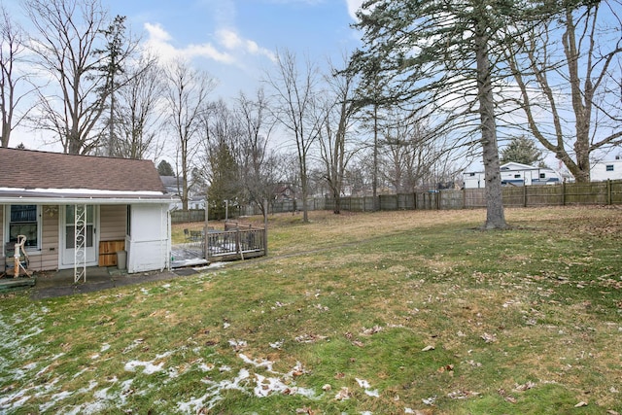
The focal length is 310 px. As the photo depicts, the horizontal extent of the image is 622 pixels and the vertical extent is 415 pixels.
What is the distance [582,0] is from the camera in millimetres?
4883

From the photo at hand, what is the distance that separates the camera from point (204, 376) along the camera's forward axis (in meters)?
3.66

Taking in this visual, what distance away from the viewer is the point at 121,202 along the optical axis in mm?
8484

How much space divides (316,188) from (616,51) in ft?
162

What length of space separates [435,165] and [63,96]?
23160 mm

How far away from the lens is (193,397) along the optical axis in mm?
3316

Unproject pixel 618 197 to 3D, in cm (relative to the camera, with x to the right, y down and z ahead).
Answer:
(1841, -58, 1841)

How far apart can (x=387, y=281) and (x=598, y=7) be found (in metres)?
6.07

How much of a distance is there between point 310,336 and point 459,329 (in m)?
2.14

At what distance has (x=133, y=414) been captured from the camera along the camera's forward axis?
3.09 m

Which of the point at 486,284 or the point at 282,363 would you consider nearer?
the point at 282,363

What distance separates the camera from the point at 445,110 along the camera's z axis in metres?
10.5

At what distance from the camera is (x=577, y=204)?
790 inches

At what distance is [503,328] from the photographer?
434cm

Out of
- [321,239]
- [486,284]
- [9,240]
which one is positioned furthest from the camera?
[321,239]

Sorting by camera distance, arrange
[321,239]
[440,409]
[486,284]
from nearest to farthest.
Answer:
[440,409]
[486,284]
[321,239]

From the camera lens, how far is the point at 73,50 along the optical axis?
19906 mm

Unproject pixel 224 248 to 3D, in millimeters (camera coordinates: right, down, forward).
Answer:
(-3242, 1522, 11461)

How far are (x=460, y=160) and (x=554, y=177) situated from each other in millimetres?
35851

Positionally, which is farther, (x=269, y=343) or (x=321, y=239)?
(x=321, y=239)

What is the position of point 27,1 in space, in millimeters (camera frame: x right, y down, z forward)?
(-16586, -12063, 18000)

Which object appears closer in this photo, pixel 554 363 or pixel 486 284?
pixel 554 363

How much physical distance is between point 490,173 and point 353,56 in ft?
23.0
